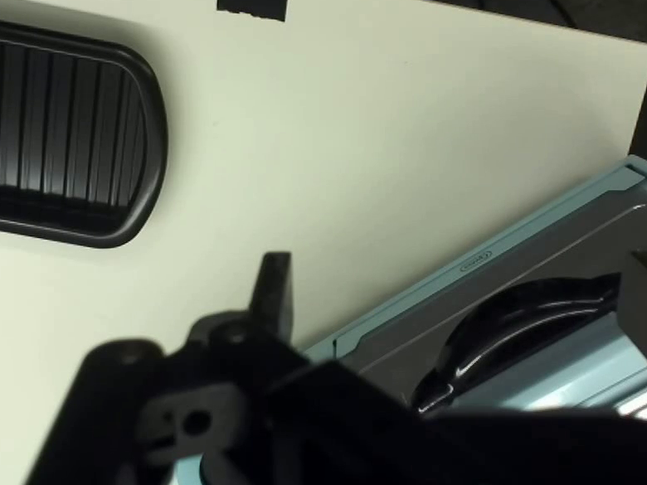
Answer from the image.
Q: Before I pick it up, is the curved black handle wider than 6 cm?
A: No.
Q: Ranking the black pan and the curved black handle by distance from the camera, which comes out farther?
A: The black pan.
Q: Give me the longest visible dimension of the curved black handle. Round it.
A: ~10 cm.
